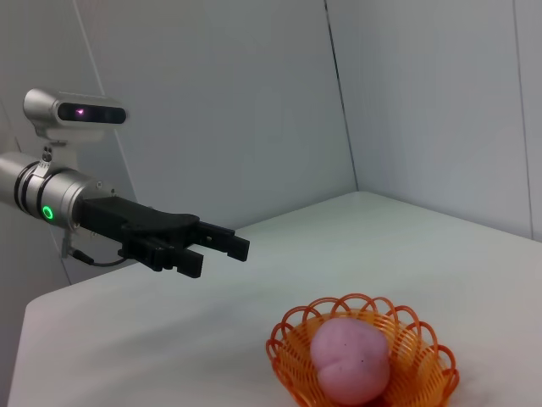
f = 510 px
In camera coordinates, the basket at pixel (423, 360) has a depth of 0.39 meters.
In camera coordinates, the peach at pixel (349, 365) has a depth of 0.37 meters.
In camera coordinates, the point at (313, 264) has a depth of 0.68 meters.
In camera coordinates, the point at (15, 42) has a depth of 1.04 meters.
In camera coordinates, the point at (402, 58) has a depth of 0.74 meters.
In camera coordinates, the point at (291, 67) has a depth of 0.89 meters.
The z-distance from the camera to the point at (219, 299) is 0.64 meters.
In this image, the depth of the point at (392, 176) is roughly 0.86 meters.
